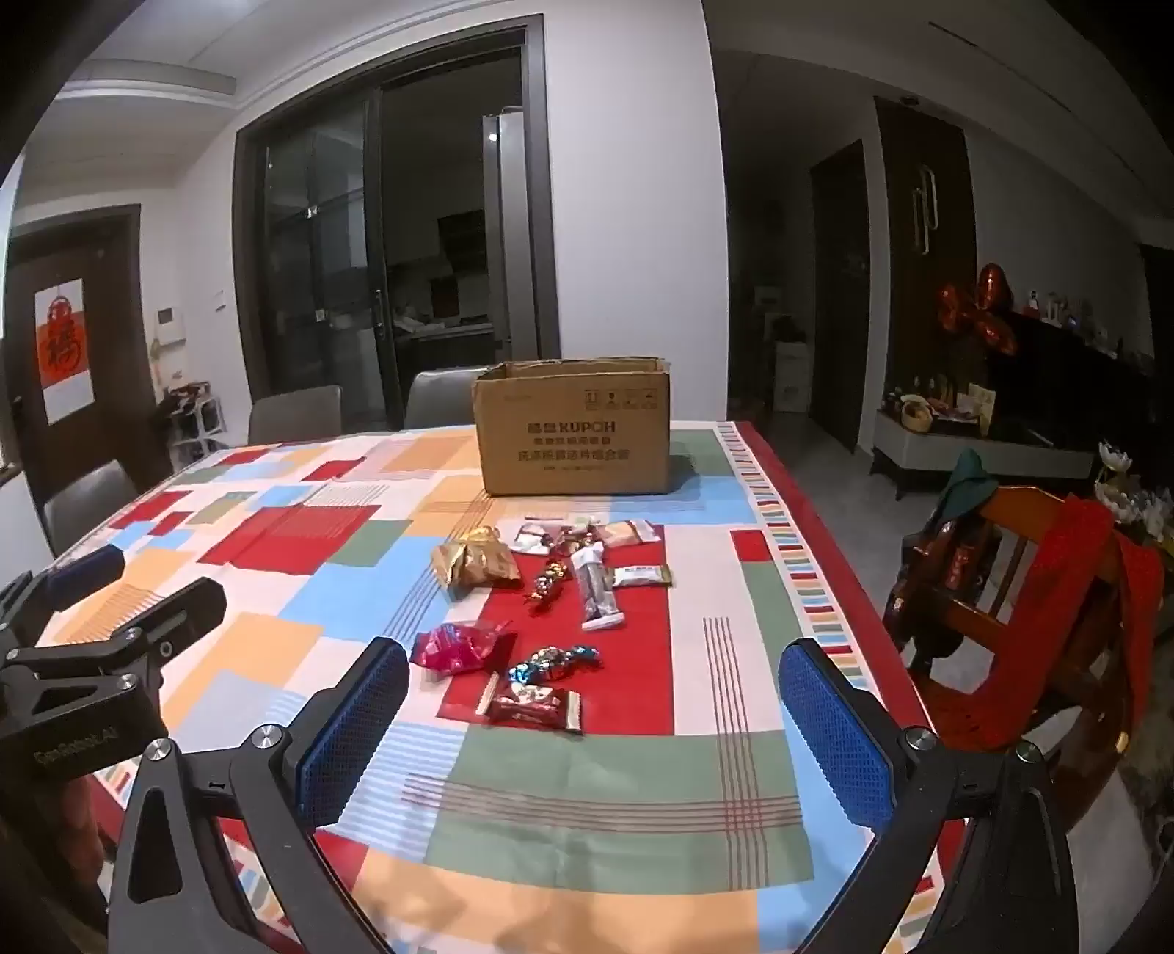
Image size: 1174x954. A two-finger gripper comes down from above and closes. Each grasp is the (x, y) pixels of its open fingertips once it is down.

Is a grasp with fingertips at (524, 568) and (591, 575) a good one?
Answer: No

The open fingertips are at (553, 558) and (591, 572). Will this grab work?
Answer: No

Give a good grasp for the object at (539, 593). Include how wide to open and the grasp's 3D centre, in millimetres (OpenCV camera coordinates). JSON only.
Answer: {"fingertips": [[530, 579], [567, 592]], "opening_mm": 41, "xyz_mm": [-40, 71, 395]}

